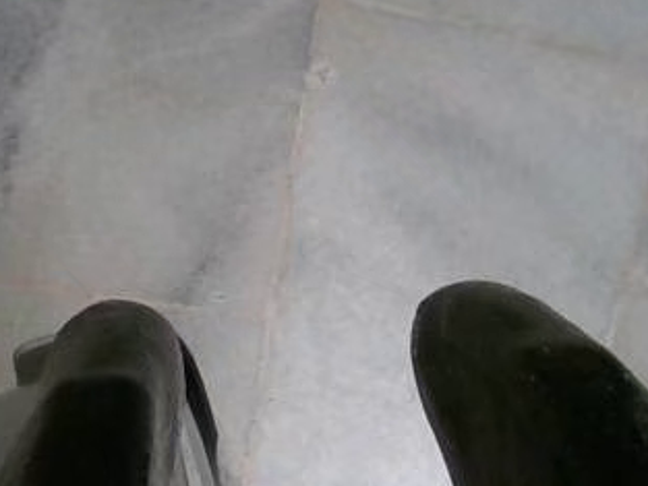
Prompt: depth of the spot at (56, 168)
a: 59.8 cm
b: 116.9 cm
Response: a

Prompt: What is the distance between the camera and the spot at (234, 118)?
a: 62.2 cm
b: 131.6 cm
Response: a

Prompt: Is distance camera to the spot at (628, 149) smaller than 50 cm?
a: Yes
b: No
Response: b

